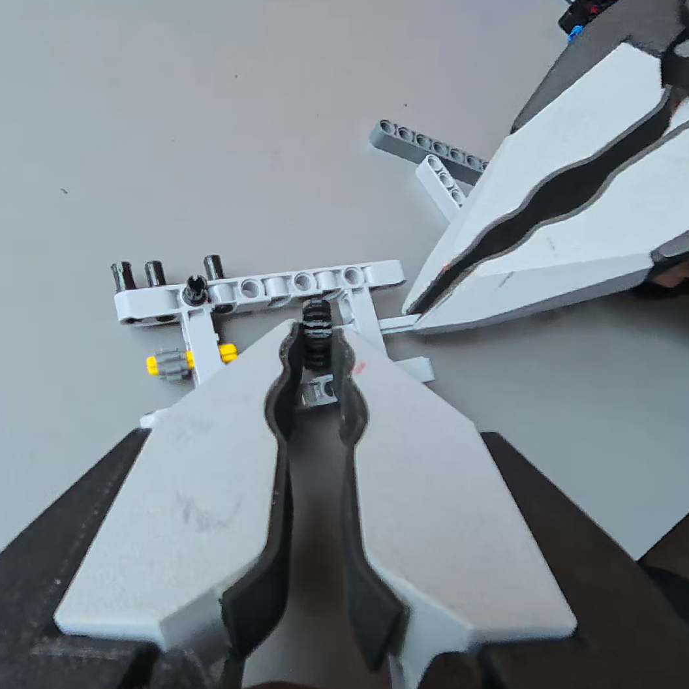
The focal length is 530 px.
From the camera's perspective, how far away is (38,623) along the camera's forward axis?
0.060 metres

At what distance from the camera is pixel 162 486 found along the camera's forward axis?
80 millimetres

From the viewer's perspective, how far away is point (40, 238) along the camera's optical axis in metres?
0.140

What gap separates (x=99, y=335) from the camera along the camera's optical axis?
0.138 metres

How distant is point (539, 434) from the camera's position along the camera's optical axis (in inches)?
7.73

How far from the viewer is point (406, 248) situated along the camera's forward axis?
0.200 metres

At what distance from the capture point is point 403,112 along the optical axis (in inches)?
8.96

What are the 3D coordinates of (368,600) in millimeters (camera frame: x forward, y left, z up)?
(70, -3, -35)

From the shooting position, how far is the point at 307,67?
0.211m

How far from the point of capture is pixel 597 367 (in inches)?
8.82
